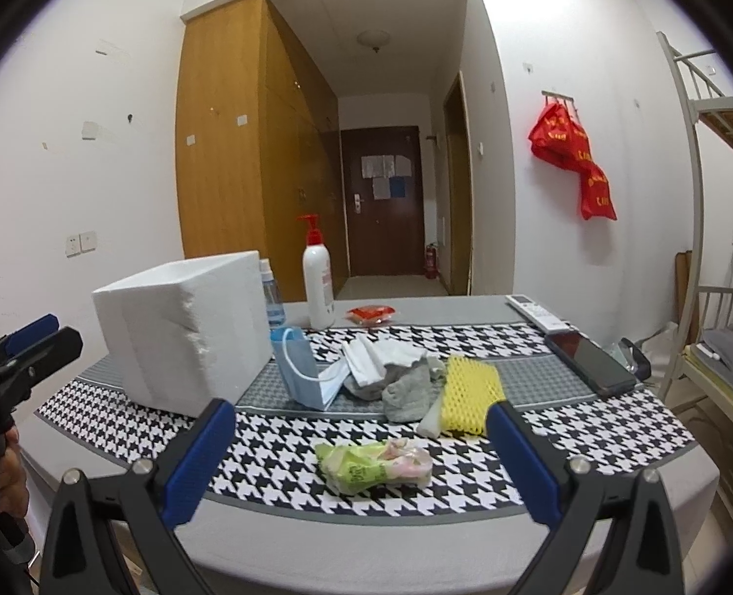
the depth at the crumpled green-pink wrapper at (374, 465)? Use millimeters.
The crumpled green-pink wrapper at (374, 465) sits about 187 millimetres away.

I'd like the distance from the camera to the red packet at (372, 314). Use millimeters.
517 millimetres or so.

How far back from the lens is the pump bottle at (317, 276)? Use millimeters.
The depth is 495 millimetres.

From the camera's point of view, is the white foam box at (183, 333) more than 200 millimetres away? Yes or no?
Yes.

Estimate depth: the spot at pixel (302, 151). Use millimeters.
Approximately 2101 millimetres.

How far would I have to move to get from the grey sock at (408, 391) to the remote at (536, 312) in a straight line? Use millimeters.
roughly 341 millimetres

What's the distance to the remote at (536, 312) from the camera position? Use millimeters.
Close to 489 millimetres.

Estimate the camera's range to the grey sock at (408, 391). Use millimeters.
Roughly 292 millimetres from the viewpoint.

